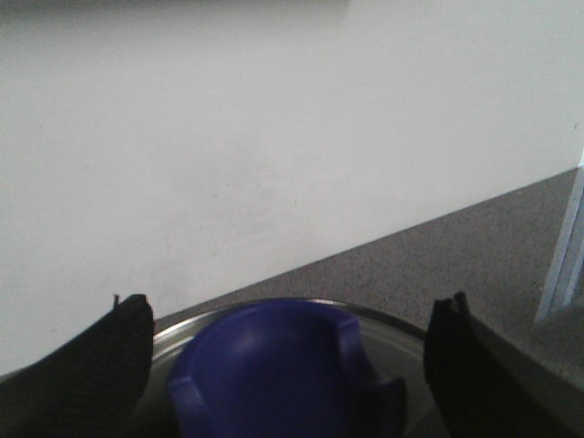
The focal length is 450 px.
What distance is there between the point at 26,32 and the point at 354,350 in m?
0.277

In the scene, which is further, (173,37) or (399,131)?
(399,131)

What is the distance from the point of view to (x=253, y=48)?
35.1cm

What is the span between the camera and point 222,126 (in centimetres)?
36.3

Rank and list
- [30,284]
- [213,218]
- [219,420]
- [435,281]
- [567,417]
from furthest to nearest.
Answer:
[435,281] → [213,218] → [30,284] → [219,420] → [567,417]

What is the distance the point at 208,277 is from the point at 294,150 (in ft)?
0.466

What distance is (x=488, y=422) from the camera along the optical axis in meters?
0.079

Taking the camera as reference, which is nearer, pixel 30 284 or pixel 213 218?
pixel 30 284

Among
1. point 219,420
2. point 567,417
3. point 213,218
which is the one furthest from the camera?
point 213,218

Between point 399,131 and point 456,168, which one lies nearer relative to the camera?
point 399,131

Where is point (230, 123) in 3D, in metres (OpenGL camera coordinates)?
(-0.051, 0.063, -0.365)

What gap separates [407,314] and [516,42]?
0.303 m

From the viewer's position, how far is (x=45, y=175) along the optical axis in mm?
315

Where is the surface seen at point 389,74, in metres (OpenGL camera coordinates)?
(0.090, 0.118, -0.421)

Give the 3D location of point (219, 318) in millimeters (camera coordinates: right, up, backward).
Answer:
(-21, -34, -132)

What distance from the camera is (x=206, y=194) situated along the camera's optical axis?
381mm

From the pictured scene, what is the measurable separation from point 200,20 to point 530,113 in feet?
1.319

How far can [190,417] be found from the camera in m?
0.109

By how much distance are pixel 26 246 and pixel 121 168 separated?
8.8cm

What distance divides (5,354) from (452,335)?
0.377 metres

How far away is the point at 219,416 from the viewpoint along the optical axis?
112mm

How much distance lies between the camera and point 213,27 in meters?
0.330

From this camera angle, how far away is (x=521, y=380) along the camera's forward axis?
0.074 m
